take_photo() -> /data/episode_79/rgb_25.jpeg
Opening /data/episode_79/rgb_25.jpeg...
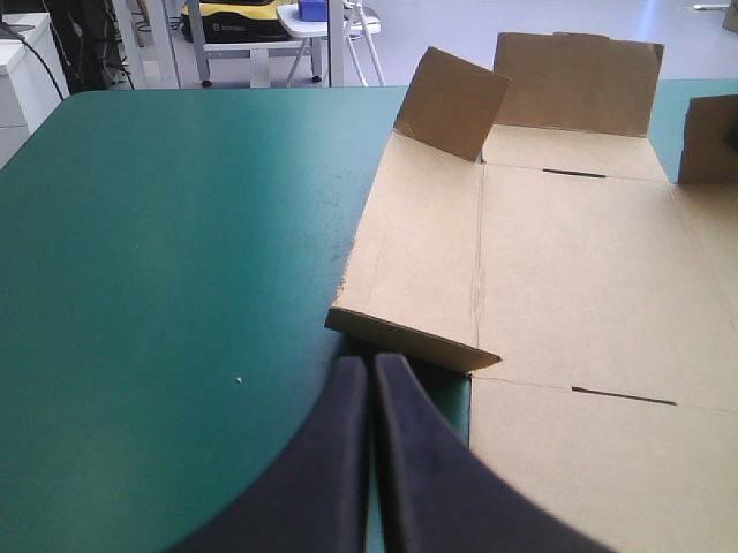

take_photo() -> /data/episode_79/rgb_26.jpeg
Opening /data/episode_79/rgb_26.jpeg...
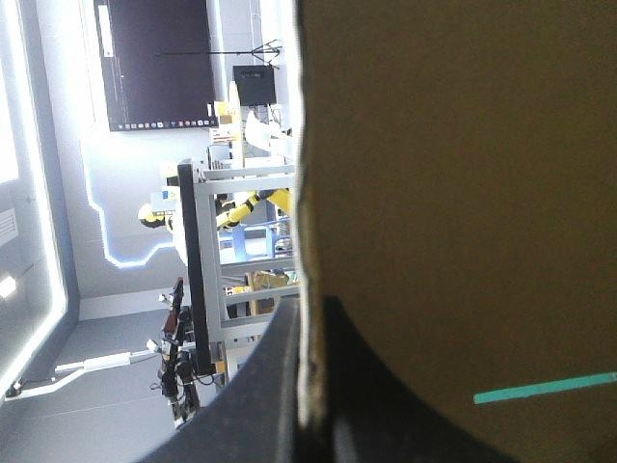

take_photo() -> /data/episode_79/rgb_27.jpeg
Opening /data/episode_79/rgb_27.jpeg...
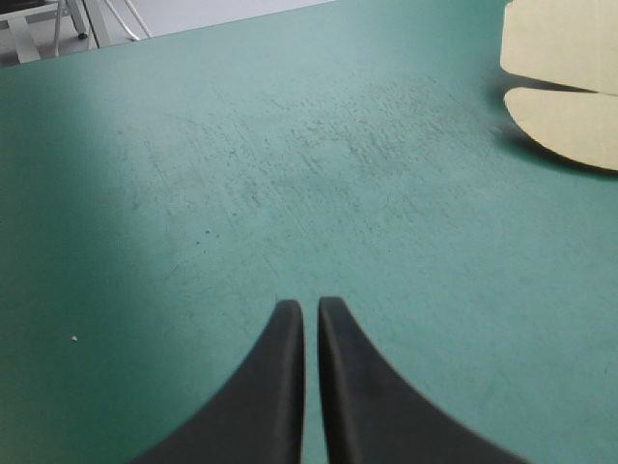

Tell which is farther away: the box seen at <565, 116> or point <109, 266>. The box seen at <565, 116>
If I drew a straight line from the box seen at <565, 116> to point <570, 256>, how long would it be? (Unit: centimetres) Around 17.2 cm
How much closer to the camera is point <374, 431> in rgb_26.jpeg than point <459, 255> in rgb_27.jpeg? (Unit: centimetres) 31.6 cm
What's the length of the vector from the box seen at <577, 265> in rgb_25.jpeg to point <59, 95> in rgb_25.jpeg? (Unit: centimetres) Around 178.5 cm
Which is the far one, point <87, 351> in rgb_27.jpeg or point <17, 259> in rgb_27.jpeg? Point <17, 259> in rgb_27.jpeg
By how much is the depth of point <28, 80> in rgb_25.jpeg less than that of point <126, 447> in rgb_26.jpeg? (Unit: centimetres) 179.0 cm
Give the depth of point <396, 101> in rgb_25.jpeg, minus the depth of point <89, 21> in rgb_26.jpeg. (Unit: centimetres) -437.7 cm
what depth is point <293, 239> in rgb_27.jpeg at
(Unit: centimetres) Around 39.8 cm
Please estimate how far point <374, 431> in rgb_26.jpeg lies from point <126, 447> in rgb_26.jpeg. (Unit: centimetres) Around 388.6 cm
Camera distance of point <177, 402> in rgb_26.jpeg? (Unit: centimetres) Around 205.6 cm
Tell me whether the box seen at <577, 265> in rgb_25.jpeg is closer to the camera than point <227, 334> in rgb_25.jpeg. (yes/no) No
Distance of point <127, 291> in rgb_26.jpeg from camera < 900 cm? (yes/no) Yes
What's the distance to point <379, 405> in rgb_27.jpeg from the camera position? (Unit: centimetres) Around 7.2 cm
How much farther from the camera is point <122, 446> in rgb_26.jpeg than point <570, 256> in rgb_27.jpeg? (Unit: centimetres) 299.4 cm
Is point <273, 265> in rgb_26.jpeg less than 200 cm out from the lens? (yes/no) No
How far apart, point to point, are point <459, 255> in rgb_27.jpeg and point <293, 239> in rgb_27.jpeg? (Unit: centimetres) Around 13.4 cm
